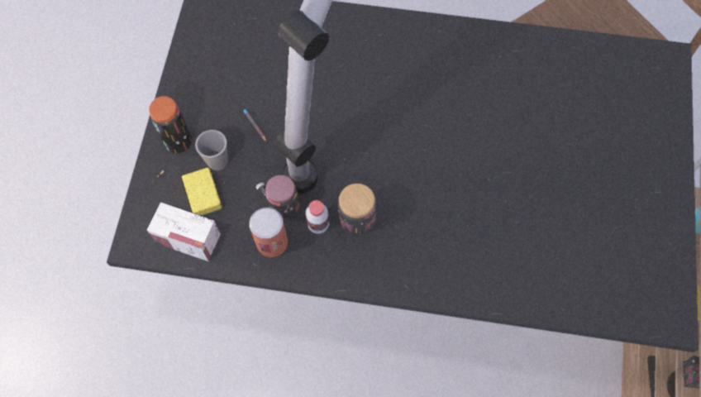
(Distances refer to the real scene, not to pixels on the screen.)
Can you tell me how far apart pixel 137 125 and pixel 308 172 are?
1.315 metres

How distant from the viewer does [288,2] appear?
188.4 cm

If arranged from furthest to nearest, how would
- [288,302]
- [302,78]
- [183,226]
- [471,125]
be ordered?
1. [288,302]
2. [471,125]
3. [183,226]
4. [302,78]

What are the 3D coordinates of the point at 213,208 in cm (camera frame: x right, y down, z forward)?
(-29.3, 2.0, 164.6)

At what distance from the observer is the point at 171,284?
2.522 meters

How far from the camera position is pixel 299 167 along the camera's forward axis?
5.228 ft

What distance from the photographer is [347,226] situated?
5.285 feet

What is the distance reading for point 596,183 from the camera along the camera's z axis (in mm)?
1683

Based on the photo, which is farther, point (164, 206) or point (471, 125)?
point (471, 125)

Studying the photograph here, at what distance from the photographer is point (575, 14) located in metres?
2.370

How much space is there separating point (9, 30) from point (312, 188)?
1.854m

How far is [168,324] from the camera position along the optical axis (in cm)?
246.9

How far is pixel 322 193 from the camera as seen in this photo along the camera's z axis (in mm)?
1682

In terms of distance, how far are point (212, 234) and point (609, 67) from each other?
992 millimetres

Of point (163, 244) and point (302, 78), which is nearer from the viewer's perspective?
point (302, 78)

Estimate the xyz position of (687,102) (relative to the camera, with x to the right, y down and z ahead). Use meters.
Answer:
(0.771, -0.219, 1.760)

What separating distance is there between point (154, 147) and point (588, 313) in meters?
1.005
